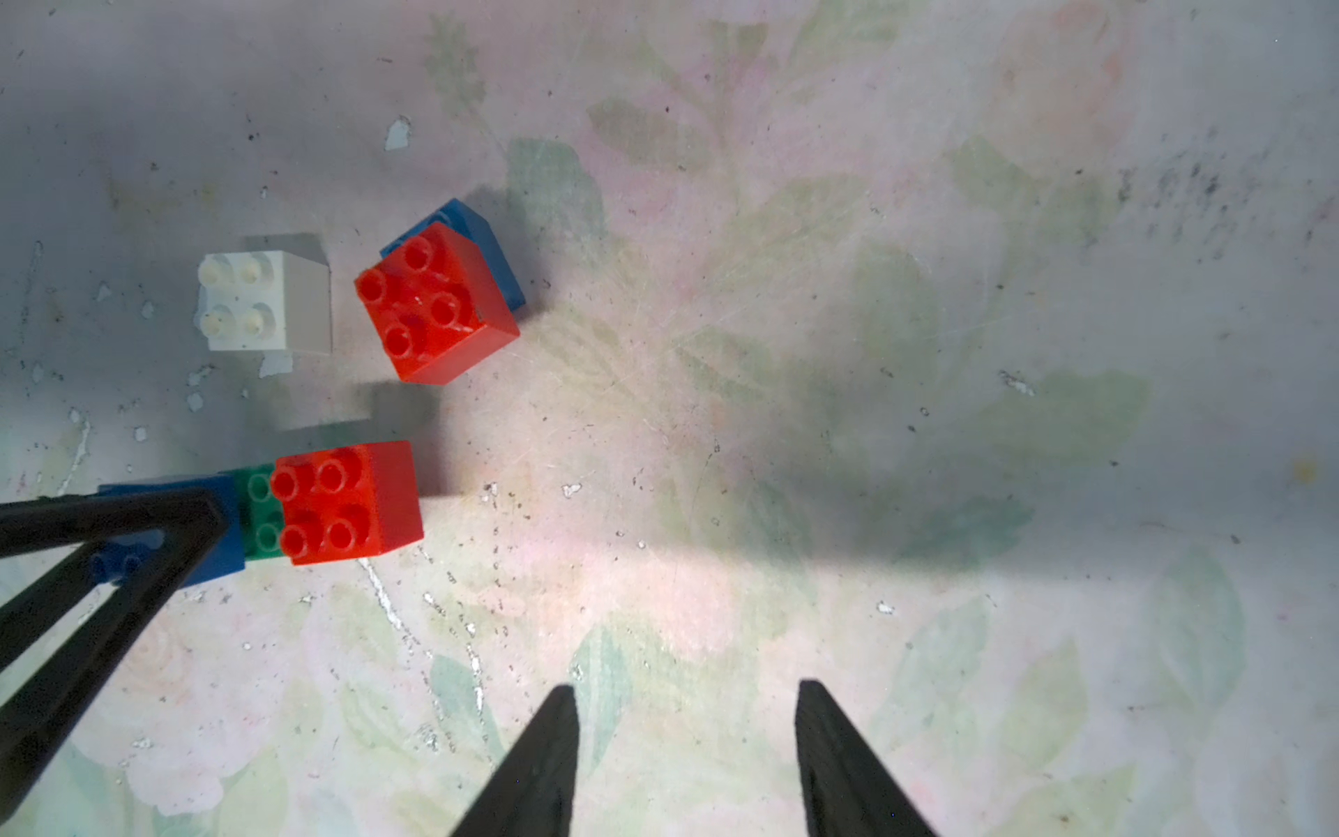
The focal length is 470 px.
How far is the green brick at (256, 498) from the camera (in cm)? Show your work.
True size ~ 2.8 cm
Edge pixels: (250, 467), (268, 557)
Size in pixels = sqrt((268 - 250)**2 + (557 - 467)**2) = 92 px
Depth = focal length * true size / size in pixels = 470 * 2.8 / 92 = 14.3 cm
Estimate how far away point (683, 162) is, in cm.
16.1
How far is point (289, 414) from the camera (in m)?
0.189
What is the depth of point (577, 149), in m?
0.166
